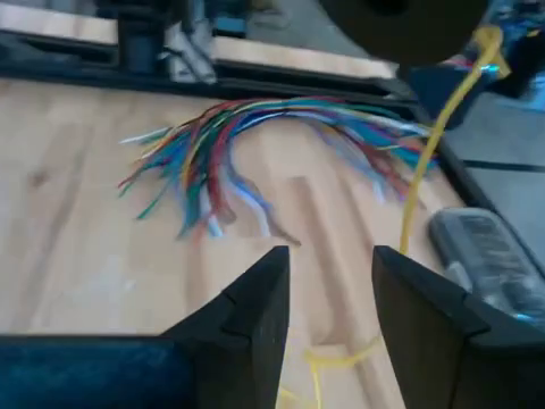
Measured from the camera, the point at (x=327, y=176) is 15.7 inches away.
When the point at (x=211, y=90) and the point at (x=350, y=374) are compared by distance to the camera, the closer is the point at (x=350, y=374).
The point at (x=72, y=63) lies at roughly 16.3 inches from the camera.
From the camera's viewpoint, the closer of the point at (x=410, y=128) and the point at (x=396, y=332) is the point at (x=396, y=332).
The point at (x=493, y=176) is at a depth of 77.5 inches.
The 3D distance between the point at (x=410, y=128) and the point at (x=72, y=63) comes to 15.9 inches.
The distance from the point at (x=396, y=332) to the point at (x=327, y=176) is 12.6 inches.
